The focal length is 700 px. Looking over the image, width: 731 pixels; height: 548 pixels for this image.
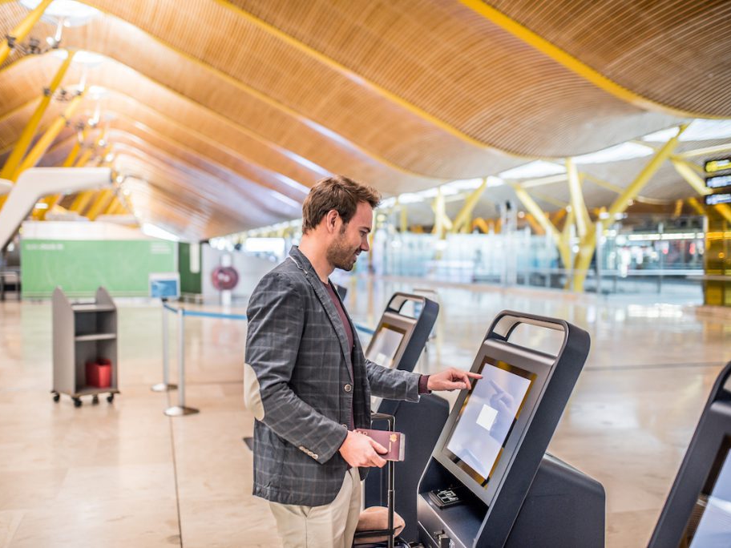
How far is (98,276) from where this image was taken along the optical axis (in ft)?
70.5

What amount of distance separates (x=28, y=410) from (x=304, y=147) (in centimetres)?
2861

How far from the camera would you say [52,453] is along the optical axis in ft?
18.2

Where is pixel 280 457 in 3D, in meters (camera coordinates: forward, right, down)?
(2.04, -0.25, 0.53)

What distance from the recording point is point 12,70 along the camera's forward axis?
103 feet

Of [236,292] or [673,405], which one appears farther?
[236,292]

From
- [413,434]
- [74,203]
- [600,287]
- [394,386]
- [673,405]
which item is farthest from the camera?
[74,203]

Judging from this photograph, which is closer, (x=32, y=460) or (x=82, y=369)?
(x=32, y=460)

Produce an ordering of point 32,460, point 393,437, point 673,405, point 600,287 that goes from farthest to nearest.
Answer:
1. point 600,287
2. point 673,405
3. point 32,460
4. point 393,437

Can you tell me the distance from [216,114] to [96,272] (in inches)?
527

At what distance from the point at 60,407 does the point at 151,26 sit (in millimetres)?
19130

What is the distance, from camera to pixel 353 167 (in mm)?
35370

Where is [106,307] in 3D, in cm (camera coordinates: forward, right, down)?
(776, -288, 37)

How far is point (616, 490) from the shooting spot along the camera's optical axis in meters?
4.74

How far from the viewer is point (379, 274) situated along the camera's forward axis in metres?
46.5

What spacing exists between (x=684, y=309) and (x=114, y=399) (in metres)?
18.1

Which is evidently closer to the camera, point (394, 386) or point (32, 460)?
point (394, 386)

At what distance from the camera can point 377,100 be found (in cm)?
2697

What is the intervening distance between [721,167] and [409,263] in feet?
85.2

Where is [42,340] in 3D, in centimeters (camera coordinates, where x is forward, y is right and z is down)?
(1268, -587, 120)

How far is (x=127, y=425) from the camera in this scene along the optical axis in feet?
21.2

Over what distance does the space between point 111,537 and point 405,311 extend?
11.8m

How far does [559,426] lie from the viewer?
6.54m
